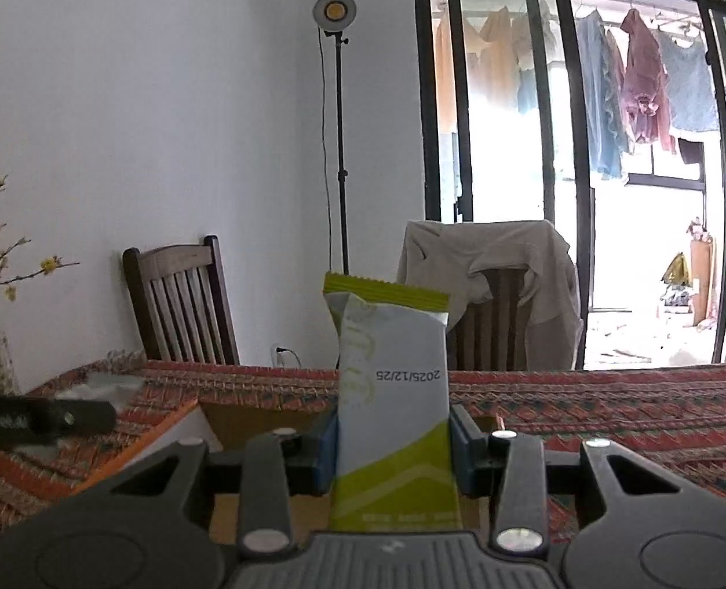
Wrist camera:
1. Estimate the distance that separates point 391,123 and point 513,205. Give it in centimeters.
70 cm
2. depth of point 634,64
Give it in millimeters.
2047 mm
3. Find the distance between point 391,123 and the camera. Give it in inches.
74 in
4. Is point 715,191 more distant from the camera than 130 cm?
yes
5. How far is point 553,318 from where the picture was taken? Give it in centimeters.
108 cm
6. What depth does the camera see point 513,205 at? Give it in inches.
78 in
